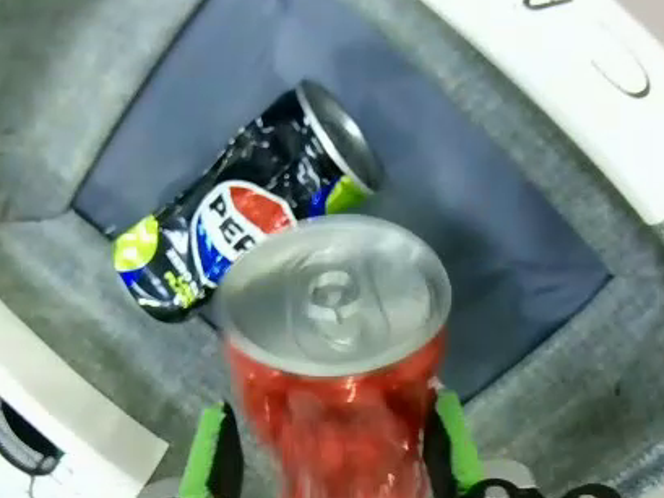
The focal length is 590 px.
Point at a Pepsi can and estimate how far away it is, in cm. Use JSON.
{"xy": [299, 163], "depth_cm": 20.7}
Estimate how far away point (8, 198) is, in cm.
26.4
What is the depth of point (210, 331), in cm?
28.9
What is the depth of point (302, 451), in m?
0.155
